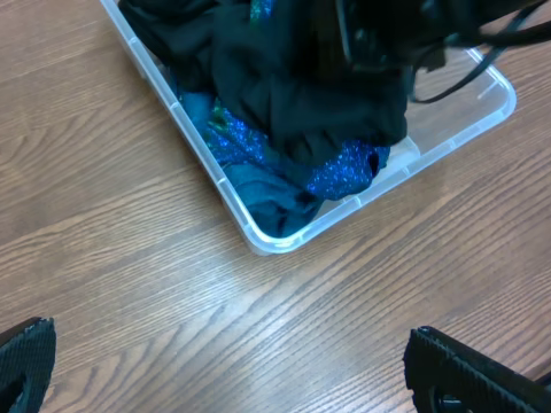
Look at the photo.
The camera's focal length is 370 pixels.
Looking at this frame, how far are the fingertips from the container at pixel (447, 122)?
39.4 centimeters.

